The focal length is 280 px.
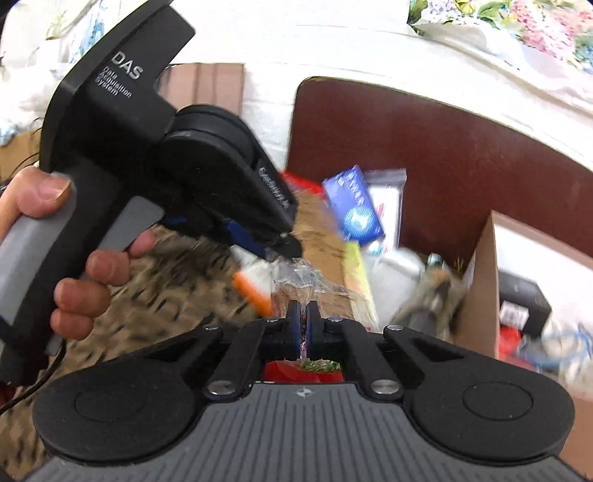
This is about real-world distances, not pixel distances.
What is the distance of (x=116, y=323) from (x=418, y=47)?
51.4 centimetres

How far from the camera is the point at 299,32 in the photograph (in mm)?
373

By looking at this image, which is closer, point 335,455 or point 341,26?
point 335,455

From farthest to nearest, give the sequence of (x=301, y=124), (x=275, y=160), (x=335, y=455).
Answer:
(x=275, y=160), (x=301, y=124), (x=335, y=455)

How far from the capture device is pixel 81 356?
0.183 meters

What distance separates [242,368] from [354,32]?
1.497 ft

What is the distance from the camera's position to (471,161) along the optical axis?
1.011 ft

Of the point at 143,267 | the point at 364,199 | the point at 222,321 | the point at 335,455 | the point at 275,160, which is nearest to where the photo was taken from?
the point at 335,455

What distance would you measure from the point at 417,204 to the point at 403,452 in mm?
375

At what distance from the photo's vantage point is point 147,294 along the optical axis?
0.273 metres

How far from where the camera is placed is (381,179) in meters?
0.378

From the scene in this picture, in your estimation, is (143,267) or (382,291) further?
(143,267)

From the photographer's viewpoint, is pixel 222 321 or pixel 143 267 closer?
pixel 222 321

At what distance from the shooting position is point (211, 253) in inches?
13.20

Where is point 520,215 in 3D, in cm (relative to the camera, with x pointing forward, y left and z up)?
(29.0, -29.2, 3.6)

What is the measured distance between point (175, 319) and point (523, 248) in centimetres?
43.7

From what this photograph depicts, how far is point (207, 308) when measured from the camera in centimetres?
27.4

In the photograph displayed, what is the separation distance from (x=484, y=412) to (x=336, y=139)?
16.21 inches

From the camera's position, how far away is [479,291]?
221mm

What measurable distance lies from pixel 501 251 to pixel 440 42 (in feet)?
1.010

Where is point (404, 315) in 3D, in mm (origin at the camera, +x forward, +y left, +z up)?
(234, -91, -67)

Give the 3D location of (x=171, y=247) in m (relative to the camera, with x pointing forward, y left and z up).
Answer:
(0.284, 0.148, -0.006)

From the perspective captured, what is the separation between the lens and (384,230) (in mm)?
362
